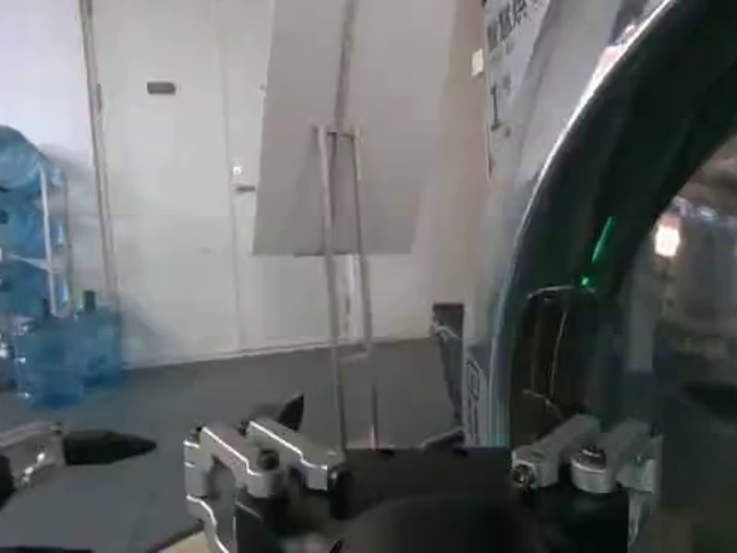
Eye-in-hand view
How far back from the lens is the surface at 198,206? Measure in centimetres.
293.8
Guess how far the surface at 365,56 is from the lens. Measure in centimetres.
132.4
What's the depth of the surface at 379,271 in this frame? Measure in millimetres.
3162
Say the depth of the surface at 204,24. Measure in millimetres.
2891
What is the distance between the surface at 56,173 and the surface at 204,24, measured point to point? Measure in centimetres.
116.1
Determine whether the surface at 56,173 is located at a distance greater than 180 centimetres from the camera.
Yep.
